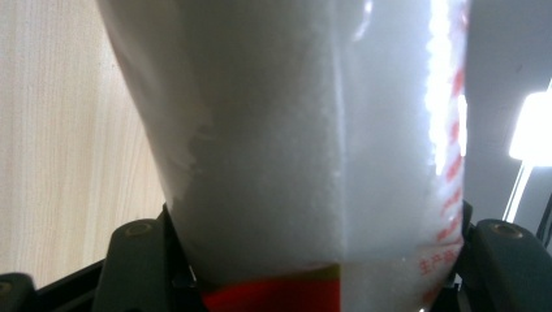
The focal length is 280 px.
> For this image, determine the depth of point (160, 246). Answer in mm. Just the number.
65
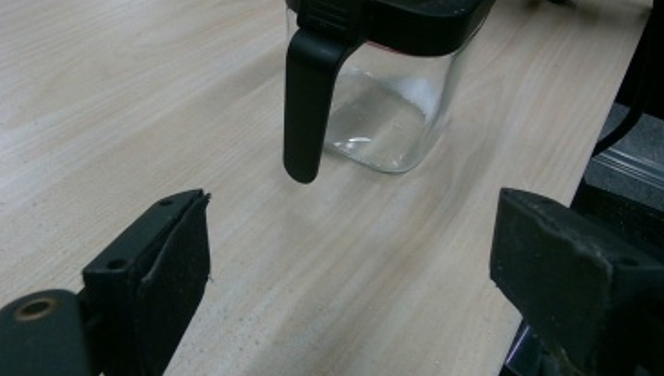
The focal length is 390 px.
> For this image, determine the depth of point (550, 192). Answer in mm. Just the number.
194
